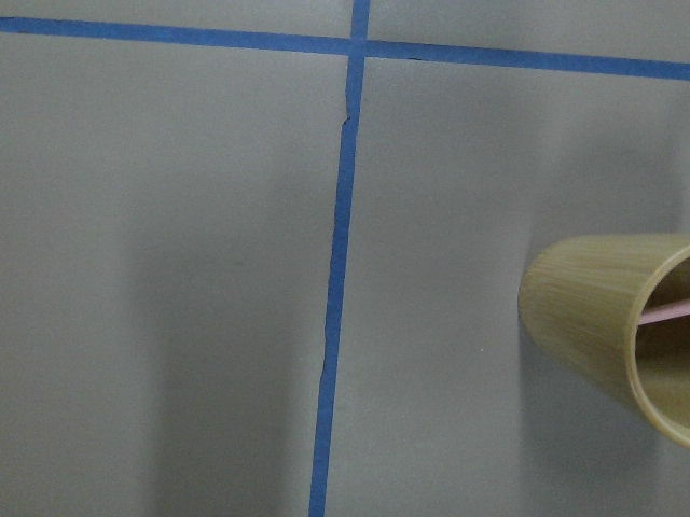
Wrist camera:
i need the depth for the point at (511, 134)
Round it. Approx. 31 cm.
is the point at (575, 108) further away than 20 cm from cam Yes.
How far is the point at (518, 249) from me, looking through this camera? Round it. Approx. 31 cm.
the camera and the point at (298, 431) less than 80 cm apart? Yes.
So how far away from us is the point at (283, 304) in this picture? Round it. Approx. 32 cm.
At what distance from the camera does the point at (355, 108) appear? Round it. Approx. 31 cm.
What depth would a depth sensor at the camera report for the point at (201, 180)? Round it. Approx. 31 cm.
